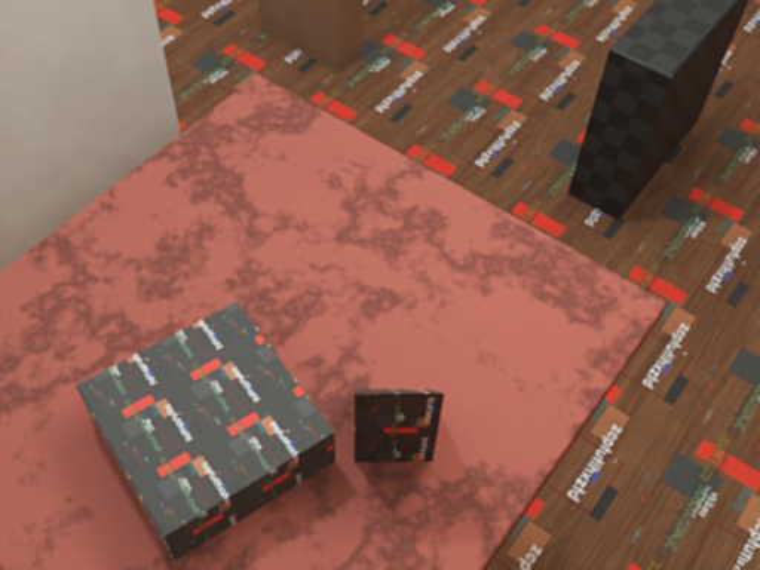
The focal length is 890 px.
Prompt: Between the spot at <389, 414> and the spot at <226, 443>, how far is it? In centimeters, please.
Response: 14.5cm.

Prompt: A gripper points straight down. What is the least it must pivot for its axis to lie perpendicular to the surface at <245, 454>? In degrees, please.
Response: 0 degrees.

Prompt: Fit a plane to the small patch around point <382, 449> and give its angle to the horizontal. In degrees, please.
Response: 90 degrees.

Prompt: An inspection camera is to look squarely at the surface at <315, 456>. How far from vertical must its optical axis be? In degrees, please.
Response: 90 degrees.

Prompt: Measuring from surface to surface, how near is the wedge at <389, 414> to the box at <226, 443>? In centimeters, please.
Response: 1.7cm.

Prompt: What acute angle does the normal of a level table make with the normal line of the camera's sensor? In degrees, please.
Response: 37 degrees.

